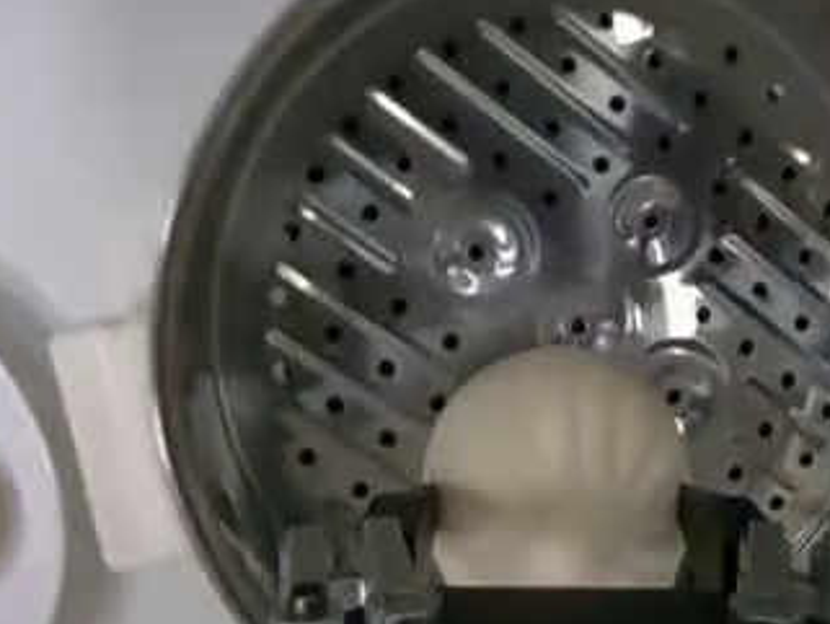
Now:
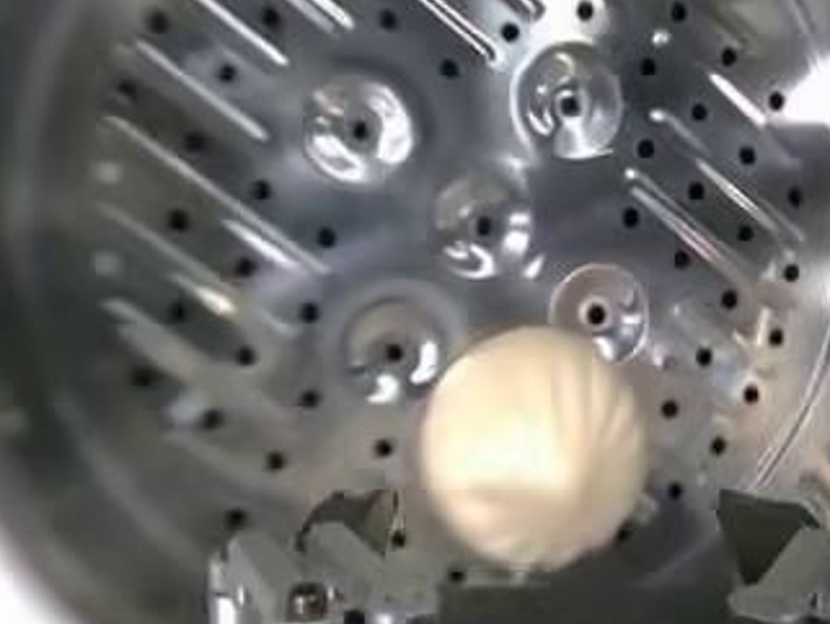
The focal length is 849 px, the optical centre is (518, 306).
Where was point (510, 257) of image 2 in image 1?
[600, 351]
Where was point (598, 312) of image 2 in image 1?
[675, 394]
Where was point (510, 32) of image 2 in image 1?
[602, 164]
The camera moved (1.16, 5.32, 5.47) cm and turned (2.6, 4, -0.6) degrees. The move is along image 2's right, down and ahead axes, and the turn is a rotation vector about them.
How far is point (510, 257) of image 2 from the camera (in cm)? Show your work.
Same point in image 1: (600, 351)
Lens distortion: small
Without the rotation = (600, 351) rotated by (-2.6, -4, 0.6) degrees = (540, 390)
Shift in y = 390 - 257 = 133 px
Pixels from centre = 390 - 306 = 84 px
Depth = (focal length * move down - pixels from centre * move ahead) / shift = (849 * 5.32 - 84 * 5.47) / 133 = (4516.68 - 459.48) / 133 = 4057.2 / 133 = 30.5 cm
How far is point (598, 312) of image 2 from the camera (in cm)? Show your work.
Same point in image 1: (675, 394)
Lens distortion: small
Without the rotation = (675, 394) rotated by (-2.6, -4, 0.6) degrees = (614, 433)
Shift in y = 433 - 312 = 121 px
Pixels from centre = 433 - 306 = 127 px
Depth = (focal length * move down - pixels from centre * move ahead) / shift = (849 * 5.32 - 127 * 5.47) / 121 = (4516.68 - 694.69) / 121 = 3821.99 / 121 = 31.6 cm
